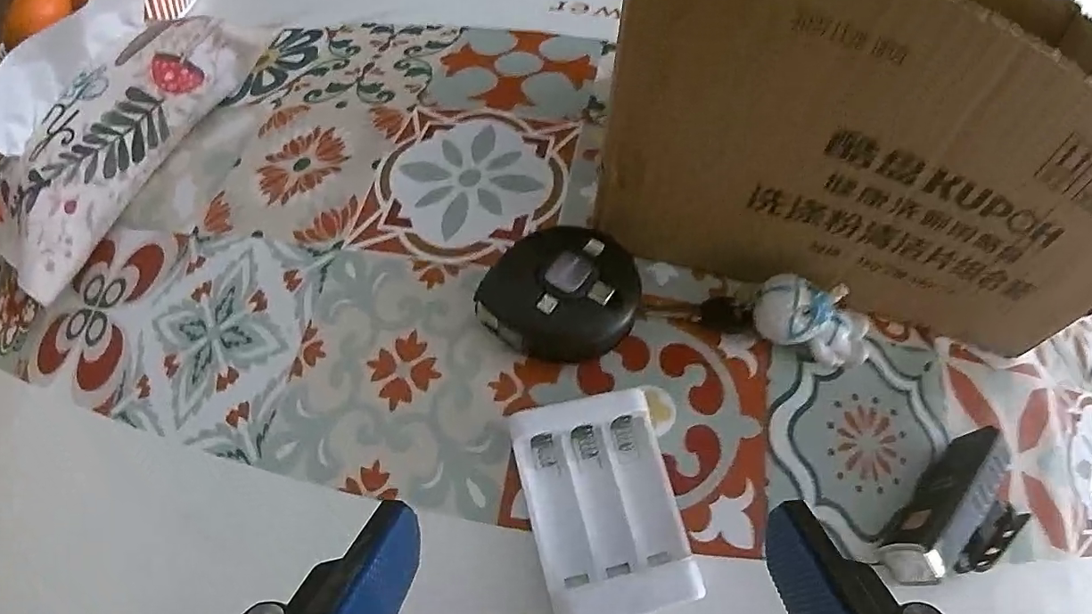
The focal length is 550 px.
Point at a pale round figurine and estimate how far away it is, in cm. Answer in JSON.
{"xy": [793, 311], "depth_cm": 19.3}
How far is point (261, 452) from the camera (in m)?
0.18
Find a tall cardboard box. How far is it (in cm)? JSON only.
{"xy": [848, 94], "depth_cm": 12.9}
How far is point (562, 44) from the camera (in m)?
0.30
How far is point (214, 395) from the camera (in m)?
0.18
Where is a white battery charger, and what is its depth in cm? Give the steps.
Position in the image: (615, 552)
Edge pixels: (537, 547), (678, 509)
Span in the image = sqrt((678 - 537)^2 + (547 - 509)^2) = 146 px
Actual span: about 4.7 cm
Depth = focal length * actual span / span in the image = 550 * 4.7 / 146 = 17.7 cm
